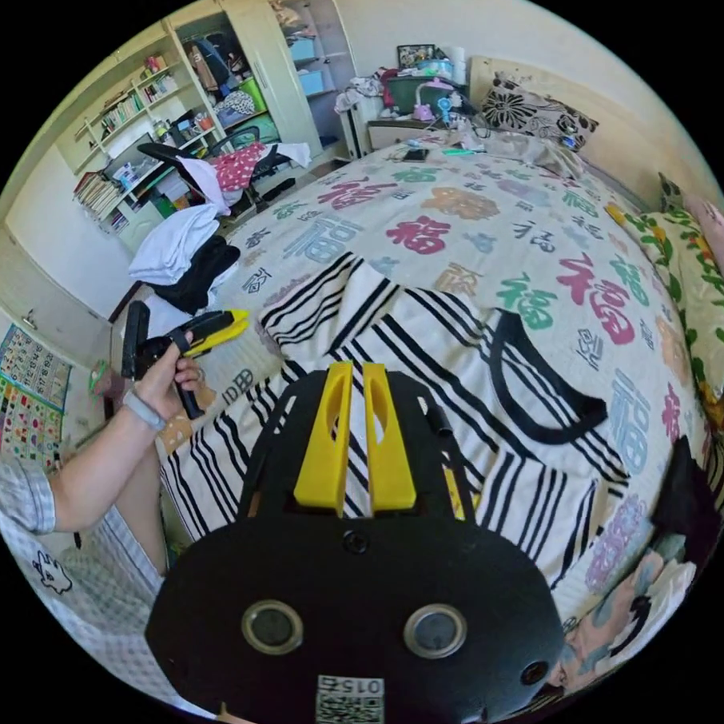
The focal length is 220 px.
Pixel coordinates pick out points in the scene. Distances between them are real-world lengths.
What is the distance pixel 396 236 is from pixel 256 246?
313mm

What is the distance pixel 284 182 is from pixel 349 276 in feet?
6.178

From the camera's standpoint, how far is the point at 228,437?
0.261m

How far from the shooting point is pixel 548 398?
20.8cm

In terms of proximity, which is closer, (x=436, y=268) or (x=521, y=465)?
(x=521, y=465)

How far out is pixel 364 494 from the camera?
20.6cm

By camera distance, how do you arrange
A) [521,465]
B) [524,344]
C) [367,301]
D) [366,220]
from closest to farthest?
[521,465] → [524,344] → [367,301] → [366,220]

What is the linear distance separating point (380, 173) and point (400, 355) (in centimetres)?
60.1

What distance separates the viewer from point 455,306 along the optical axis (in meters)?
0.258

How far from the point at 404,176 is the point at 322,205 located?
249 millimetres

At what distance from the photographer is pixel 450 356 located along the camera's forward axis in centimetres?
25.4

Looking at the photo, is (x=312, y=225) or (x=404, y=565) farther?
(x=312, y=225)

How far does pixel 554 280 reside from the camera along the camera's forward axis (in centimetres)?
27.2

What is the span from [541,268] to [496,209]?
0.194 m

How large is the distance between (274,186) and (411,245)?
6.131ft

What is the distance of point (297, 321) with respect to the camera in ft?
1.043

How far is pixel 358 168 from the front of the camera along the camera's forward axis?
58.0 centimetres

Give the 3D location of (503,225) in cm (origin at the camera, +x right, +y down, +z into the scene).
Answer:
(27.9, -27.0, 34.6)

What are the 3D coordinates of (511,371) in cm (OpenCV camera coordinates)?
(17.3, 0.9, 22.8)

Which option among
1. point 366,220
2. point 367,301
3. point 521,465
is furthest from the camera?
point 366,220

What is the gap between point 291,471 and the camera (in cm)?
6.4

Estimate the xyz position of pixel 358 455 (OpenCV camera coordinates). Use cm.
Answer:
(-0.4, 9.8, 22.6)

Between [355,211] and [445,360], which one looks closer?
[445,360]
